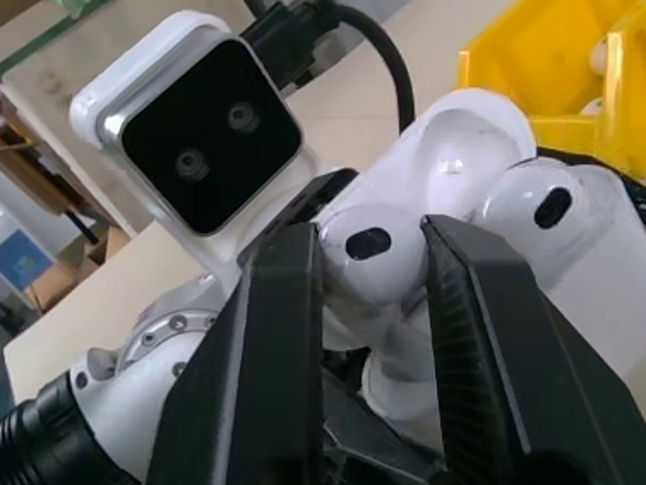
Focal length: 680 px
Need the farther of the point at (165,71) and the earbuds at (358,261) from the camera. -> The point at (165,71) is deeper.
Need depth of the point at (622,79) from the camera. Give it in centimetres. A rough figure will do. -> Roughly 32 cm.
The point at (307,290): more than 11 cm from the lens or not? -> no
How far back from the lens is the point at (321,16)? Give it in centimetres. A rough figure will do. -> The point at (321,16) sits about 19 cm away.
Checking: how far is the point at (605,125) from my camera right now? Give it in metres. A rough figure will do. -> Roughly 0.33 m.
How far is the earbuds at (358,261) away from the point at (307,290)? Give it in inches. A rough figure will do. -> 1 in or so.
